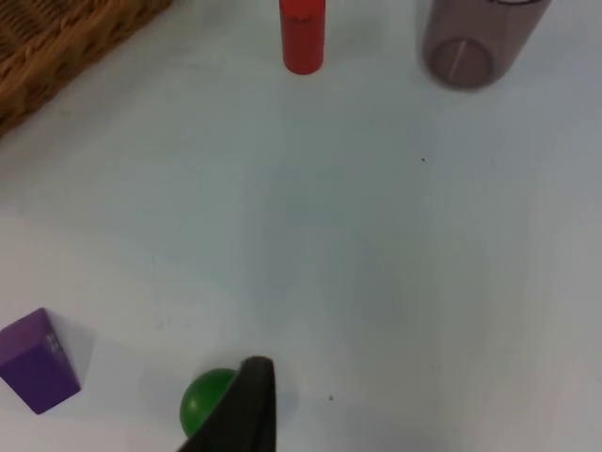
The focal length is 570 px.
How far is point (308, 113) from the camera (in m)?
0.402
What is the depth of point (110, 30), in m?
0.401
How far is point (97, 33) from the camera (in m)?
0.390
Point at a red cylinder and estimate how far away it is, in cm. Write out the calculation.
Position in the image: (303, 36)
Endpoints: (282, 37), (324, 37)
Apparent span = 324 − 282 = 42 px
Physical span ≈ 2.8 cm
Distance from the camera = focal length × physical span ÷ apparent span = 570 × 2.8 ÷ 42 = 38.0 cm
